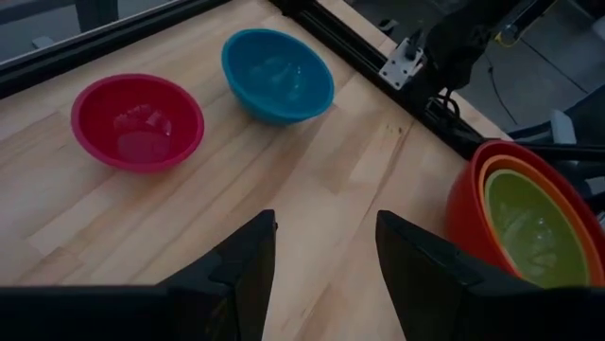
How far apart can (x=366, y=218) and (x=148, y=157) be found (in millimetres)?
280

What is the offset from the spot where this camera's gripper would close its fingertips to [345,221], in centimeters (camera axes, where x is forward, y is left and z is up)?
(29.4, -4.4, -4.4)

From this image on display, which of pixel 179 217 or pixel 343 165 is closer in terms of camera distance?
pixel 179 217

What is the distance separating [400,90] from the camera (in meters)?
0.568

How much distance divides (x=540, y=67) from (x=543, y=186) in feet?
13.387

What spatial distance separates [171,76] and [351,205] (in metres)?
0.296

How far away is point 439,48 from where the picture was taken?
48.4 centimetres

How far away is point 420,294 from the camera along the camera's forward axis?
76 mm

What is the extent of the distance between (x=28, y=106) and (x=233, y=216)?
0.239 meters

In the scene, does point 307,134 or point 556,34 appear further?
point 556,34

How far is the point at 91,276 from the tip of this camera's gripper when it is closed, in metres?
0.263

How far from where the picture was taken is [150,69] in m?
0.396

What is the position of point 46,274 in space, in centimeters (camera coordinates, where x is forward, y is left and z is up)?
(25.6, 21.8, -8.5)

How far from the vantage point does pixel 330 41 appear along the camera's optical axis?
0.574 m

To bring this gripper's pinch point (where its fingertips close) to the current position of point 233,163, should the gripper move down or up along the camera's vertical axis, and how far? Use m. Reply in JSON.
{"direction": "up", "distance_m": 0.031}

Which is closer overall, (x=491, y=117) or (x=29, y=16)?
(x=29, y=16)

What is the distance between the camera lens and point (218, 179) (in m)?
0.360

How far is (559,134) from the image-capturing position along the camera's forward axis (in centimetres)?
114.8

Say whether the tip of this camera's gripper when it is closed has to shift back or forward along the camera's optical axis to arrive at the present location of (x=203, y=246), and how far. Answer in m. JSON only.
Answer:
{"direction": "forward", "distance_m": 0.207}

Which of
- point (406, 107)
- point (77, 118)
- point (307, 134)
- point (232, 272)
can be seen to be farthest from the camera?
point (406, 107)

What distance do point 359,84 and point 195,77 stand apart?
292mm

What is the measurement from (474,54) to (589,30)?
20.124 feet

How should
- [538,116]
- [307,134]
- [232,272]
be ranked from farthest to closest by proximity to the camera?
[538,116]
[307,134]
[232,272]

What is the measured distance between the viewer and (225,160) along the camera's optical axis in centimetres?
37.6

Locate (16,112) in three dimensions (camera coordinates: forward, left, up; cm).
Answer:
(30.7, 29.2, 6.2)

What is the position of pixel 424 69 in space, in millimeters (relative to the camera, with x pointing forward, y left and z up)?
(538, -212, 183)

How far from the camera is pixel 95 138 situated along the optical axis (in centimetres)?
29.4
